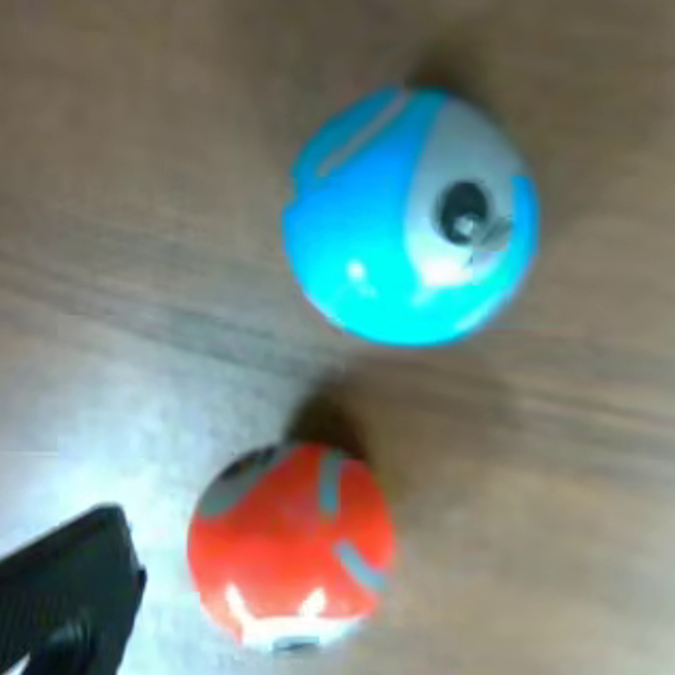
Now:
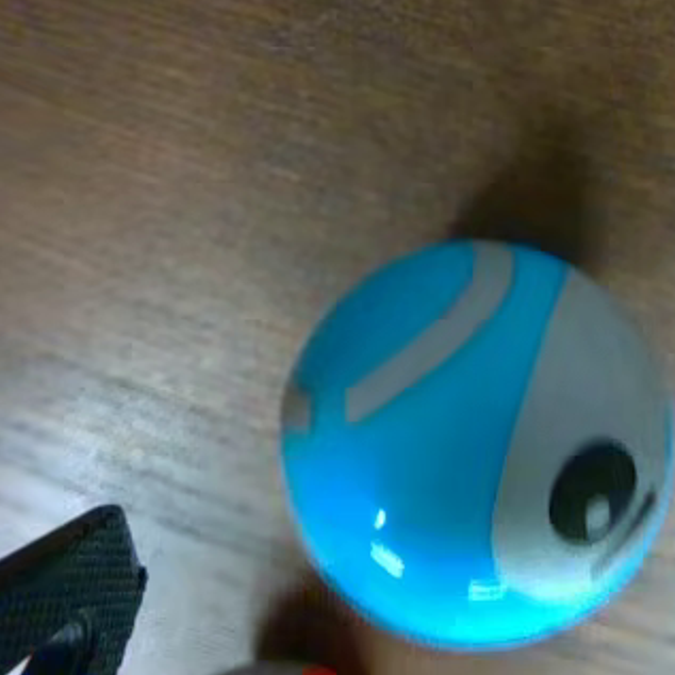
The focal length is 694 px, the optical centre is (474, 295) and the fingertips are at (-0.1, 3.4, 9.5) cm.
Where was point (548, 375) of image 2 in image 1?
[435, 144]
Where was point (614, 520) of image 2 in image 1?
[477, 226]
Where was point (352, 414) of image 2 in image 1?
[318, 176]
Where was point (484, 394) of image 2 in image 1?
[397, 157]
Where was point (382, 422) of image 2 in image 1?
[334, 179]
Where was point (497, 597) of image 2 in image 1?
[417, 289]
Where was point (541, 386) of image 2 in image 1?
[432, 150]
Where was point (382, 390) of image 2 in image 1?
[333, 163]
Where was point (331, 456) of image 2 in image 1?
[314, 207]
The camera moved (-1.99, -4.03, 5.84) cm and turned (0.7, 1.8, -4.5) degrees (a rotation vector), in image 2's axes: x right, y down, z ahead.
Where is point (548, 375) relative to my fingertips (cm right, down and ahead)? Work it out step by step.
Match in image 1: (435, 144)
Lens distortion: small
Corrected for the turn = (435, 144) rotated by (-0.7, -1.8, 4.5) degrees = (425, 149)
Shift in y = 149 − 375 = -226 px
Pixels from centre = 149 − 295 = -146 px
Depth = (focal length × move down − pixels from centre × move ahead) / shift = (694 × (-4.03) − (-146) × 5.84) / (-226) = (-2796.82 − (-852.64)) / (-226) = -1944.18 / (-226) = 8.6 cm
Right of the camera = (x − centre x) × depth / focal length = (548 − 474) × 8.6 / 694 = 0.9 cm
Down from the camera = (y − centre y) × depth / focal length = (375 − 295) × 8.6 / 694 = 1.0 cm
Offset = (right, down, depth) − fingertips = (0.9, 1.0, 8.6) − (-0.1, 3.4, 9.5) = (1.0, -2.4, -0.9) cm
Would closing now pinch that exact spot? no
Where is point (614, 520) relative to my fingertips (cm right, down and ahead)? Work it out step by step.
Match in image 1: (477, 226)
Lens distortion: small
Corrected for the turn = (477, 226) rotated by (-0.7, -1.8, 4.5) degrees = (460, 234)
Shift in y = 234 − 520 = -286 px
Pixels from centre = 234 − 295 = -61 px
Depth = (focal length × move down − pixels from centre × move ahead) / shift = (694 × (-4.03) − (-61) × 5.84) / (-286) = (-2796.82 − (-356.24)) / (-286) = -2440.58 / (-286) = 8.5 cm
Right of the camera = (x − centre x) × depth / focal length = (614 − 474) × 8.5 / 694 = 1.7 cm
Down from the camera = (y − centre y) × depth / focal length = (520 − 295) × 8.5 / 694 = 2.8 cm
Offset = (right, down, depth) − fingertips = (1.7, 2.8, 8.5) − (-0.1, 3.4, 9.5) = (1.8, -0.6, -1.0) cm
Would closing now pinch that exact spot? yes
